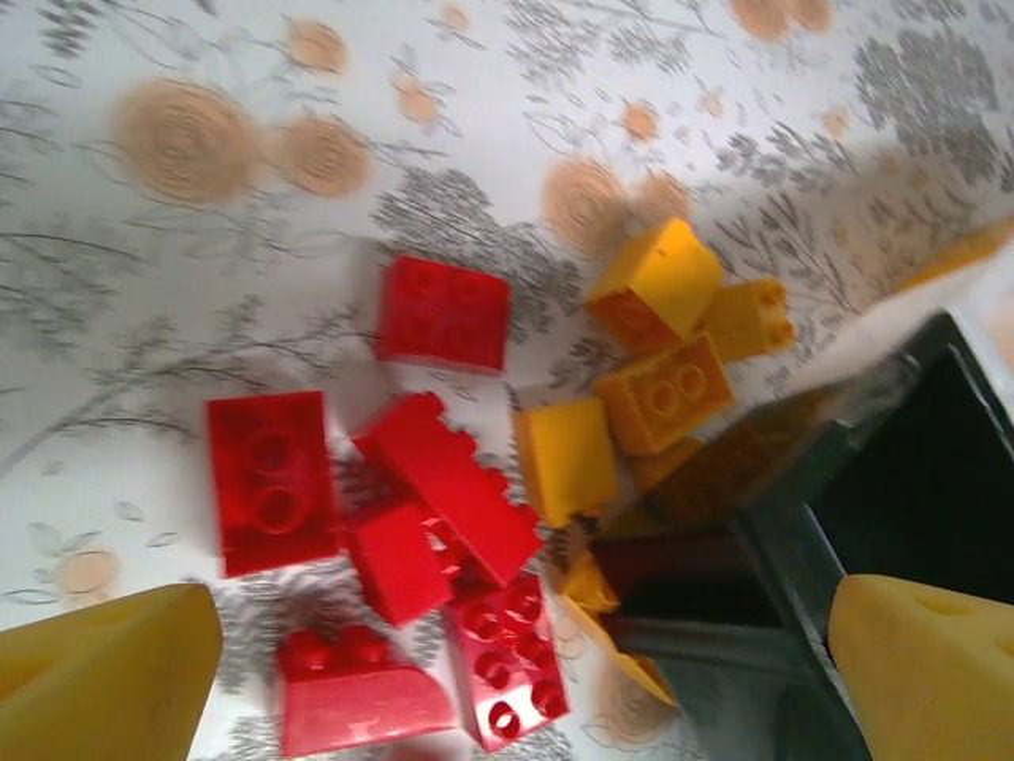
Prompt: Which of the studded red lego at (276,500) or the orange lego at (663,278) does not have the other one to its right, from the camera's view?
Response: The orange lego

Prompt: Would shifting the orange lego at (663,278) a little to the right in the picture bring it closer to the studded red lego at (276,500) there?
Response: No

